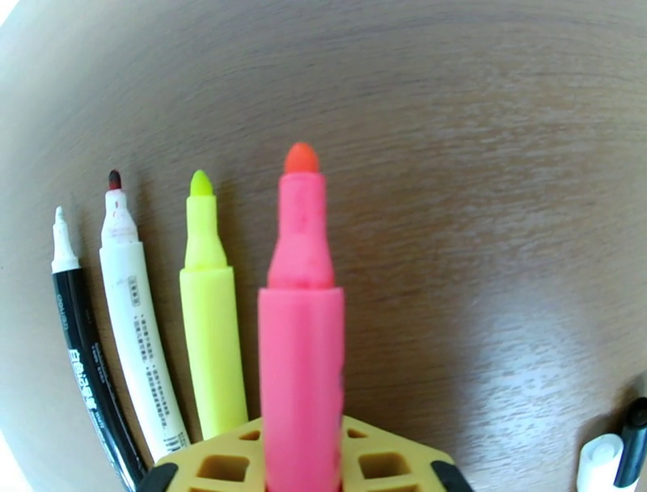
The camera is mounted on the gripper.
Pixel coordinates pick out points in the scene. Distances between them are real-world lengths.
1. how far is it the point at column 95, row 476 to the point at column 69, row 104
21.5 centimetres
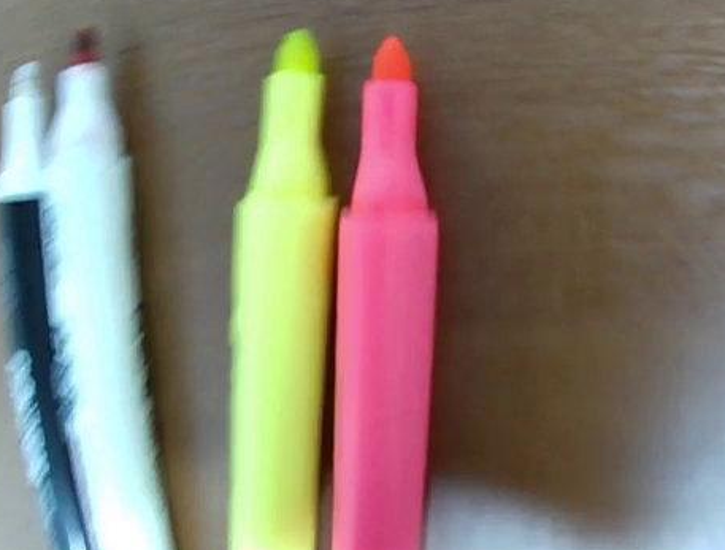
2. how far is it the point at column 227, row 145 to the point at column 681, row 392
8.7 centimetres
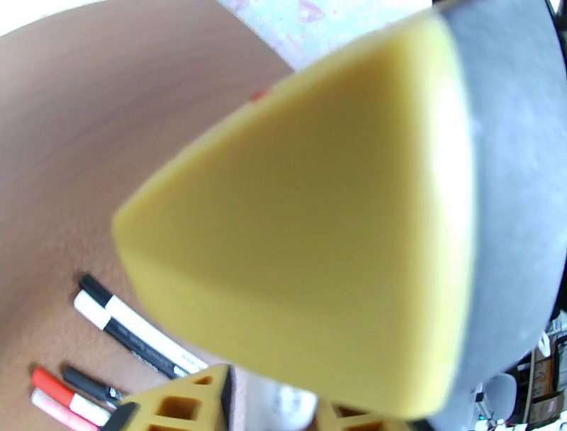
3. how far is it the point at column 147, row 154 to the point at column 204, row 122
9.3 centimetres
